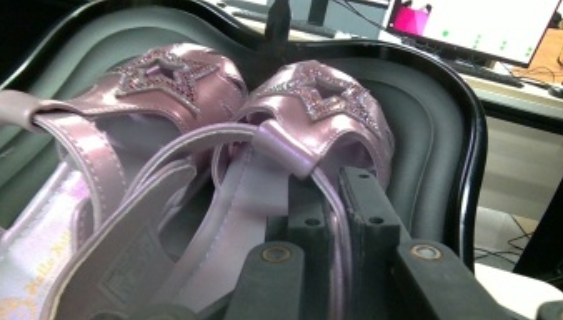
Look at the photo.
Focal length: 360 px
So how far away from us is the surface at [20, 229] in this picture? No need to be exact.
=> It's 14 cm away.
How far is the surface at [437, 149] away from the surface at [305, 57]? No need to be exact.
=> About 10 cm, straight-line.
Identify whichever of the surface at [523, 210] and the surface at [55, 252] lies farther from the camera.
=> Farther: the surface at [523, 210]
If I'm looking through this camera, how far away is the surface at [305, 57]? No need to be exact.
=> 24 cm or so.
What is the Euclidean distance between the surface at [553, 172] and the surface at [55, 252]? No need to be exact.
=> Roughly 167 cm in a straight line.
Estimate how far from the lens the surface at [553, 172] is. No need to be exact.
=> The depth is 136 cm.
